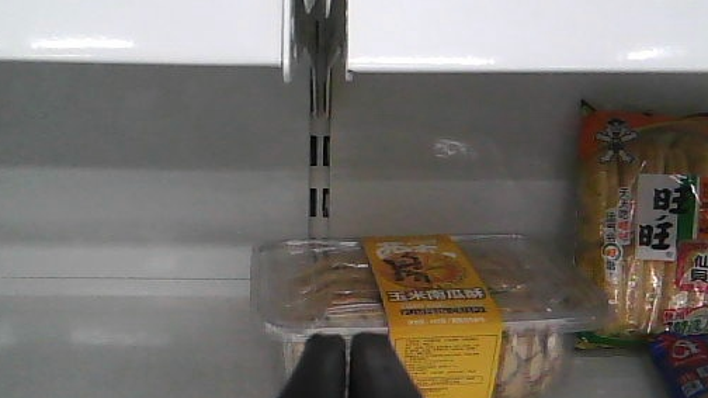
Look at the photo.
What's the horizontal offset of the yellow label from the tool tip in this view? Right by 53 mm
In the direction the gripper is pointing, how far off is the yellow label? 288 mm
